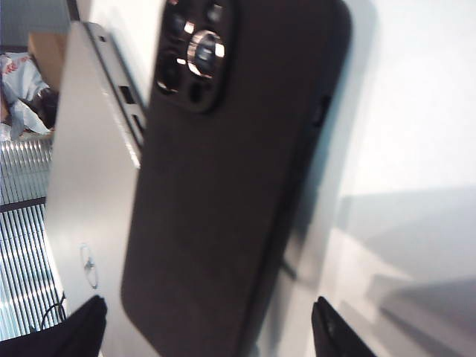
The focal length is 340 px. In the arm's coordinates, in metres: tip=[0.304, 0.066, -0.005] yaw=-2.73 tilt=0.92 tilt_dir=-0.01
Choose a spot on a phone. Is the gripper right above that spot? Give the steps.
Phone: at (248, 68)
Where the gripper would land: (308, 266)
Error right in the picture ≈ -0.017 m
Error up in the picture ≈ 0.069 m
Picture right, in the arm's axes = (cos(yaw), sin(yaw)) = (cos(-2.73), sin(-2.73)) = (-0.916, -0.400)
Picture up, in the arm's axes = (-sin(yaw), cos(yaw)) = (0.400, -0.916)
Move = error right × picture right + error up × picture up = -0.017 × (-0.916, -0.400) + 0.069 × (0.400, -0.916) = (0.043, -0.056) m
New position = tip + move = (0.304, 0.066) + (0.043, -0.056) = (0.347, 0.010) m
Length of the move = √(0.043² + (-0.056)²) = 0.071 m
Lined up (within 0.02 m)? 0.071 ≥ 0.02, so no
